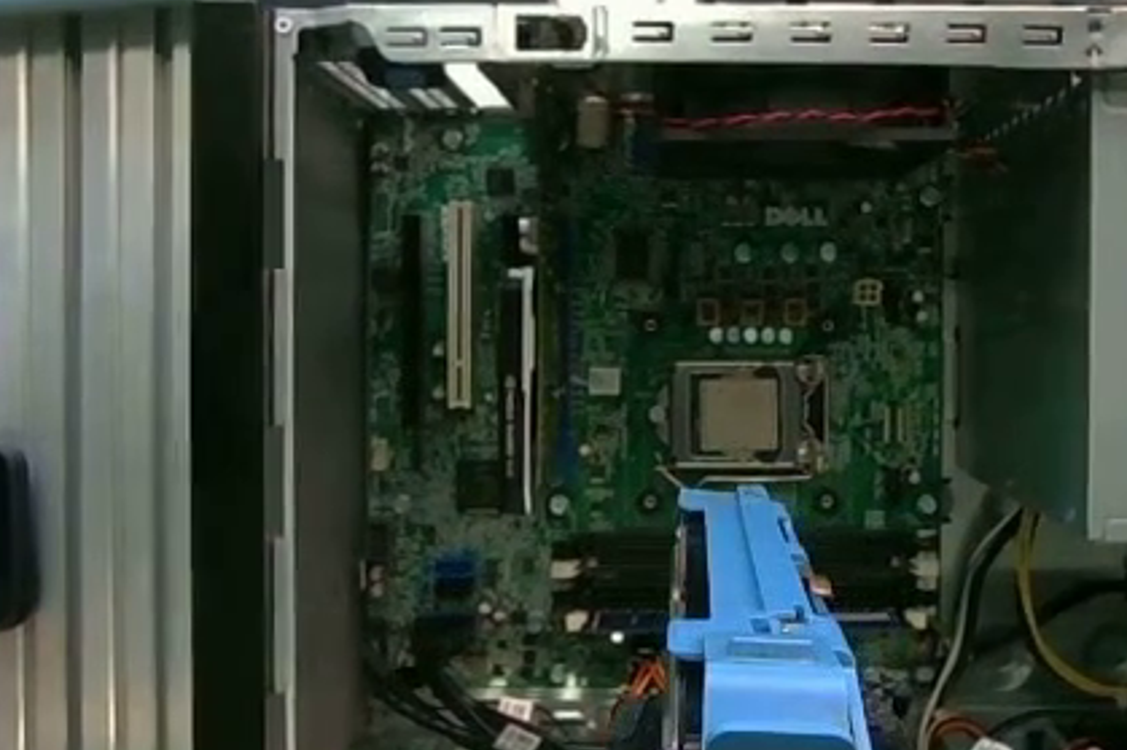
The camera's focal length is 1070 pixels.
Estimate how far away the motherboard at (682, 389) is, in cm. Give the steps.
True size ~ 24.3 cm
Edge pixels: (372, 389), (942, 389)
Size in the image = 942 - 372 = 570 px
Depth = focal length * true size / size in the image = 1070 * 24.3 / 570 = 45.6 cm
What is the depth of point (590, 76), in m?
0.32
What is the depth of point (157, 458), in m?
0.47
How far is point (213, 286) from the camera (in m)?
0.29
